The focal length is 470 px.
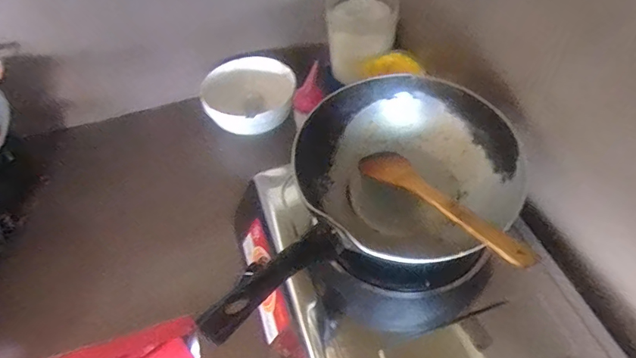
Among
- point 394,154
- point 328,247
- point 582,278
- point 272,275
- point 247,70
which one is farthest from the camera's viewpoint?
point 247,70

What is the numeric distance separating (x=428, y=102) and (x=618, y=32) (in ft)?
0.850

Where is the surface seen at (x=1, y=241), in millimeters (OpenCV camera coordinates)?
(-535, 105, 808)

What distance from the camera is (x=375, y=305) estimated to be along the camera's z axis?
0.642 metres

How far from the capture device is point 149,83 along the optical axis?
1076 millimetres

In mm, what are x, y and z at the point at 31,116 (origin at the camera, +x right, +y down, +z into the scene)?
(-618, -136, 1035)

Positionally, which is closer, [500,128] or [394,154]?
[500,128]

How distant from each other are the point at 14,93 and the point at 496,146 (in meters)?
0.920

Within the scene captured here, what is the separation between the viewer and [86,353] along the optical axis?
715mm

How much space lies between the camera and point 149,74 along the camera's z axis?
105.0cm

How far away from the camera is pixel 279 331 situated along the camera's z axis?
608mm

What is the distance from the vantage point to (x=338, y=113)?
2.193 feet

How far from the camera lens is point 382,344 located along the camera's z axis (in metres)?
0.638

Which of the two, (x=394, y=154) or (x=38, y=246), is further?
(x=38, y=246)

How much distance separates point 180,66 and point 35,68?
28.2 cm

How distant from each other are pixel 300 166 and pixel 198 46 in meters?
0.598

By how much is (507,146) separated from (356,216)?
21.5cm

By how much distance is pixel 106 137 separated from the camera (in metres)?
1.030

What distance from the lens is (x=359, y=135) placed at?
681mm

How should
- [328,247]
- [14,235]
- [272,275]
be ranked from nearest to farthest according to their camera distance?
[272,275] < [328,247] < [14,235]

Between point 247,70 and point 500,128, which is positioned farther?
point 247,70

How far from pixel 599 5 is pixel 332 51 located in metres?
0.578

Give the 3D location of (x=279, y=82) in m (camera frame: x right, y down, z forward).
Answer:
(-0.077, -0.196, 0.965)
